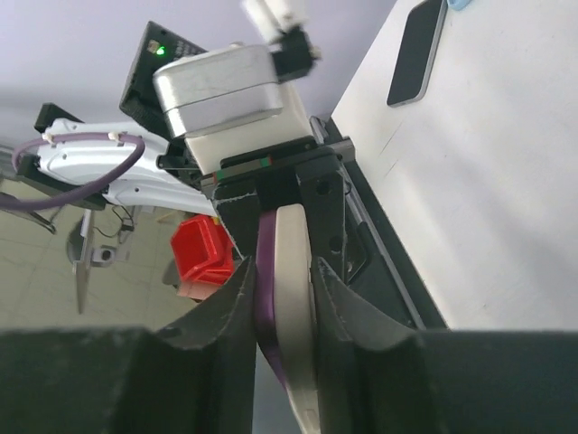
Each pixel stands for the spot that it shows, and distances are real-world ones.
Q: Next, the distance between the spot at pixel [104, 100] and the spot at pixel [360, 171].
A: roughly 49.6 centimetres
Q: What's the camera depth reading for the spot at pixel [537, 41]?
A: I'd say 32.3 centimetres.
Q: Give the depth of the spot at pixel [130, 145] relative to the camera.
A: That's 33.4 centimetres.
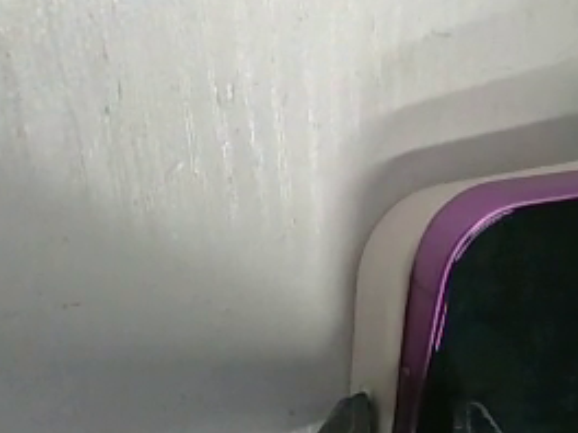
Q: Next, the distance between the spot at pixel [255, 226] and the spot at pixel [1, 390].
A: roughly 3.9 centimetres
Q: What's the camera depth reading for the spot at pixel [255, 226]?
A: I'd say 12.2 centimetres.
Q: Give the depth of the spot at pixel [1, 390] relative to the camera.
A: That's 10.5 centimetres.
